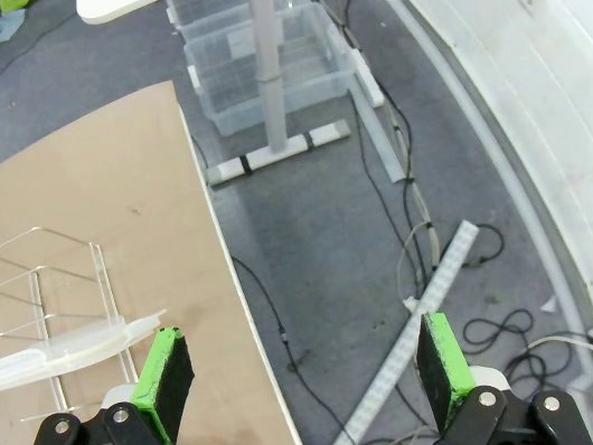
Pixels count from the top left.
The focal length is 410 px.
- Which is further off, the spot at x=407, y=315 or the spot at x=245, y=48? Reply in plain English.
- The spot at x=245, y=48 is further.
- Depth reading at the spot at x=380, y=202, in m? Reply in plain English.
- Roughly 1.35 meters.
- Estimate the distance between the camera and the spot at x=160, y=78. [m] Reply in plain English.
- The spot at x=160, y=78 sits about 1.49 meters away.
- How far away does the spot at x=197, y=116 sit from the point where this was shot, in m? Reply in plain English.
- About 1.47 meters from the camera.
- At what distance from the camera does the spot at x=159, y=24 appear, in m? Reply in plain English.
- Estimated at 1.58 meters.
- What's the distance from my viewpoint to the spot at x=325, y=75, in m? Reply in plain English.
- Approximately 1.50 meters.
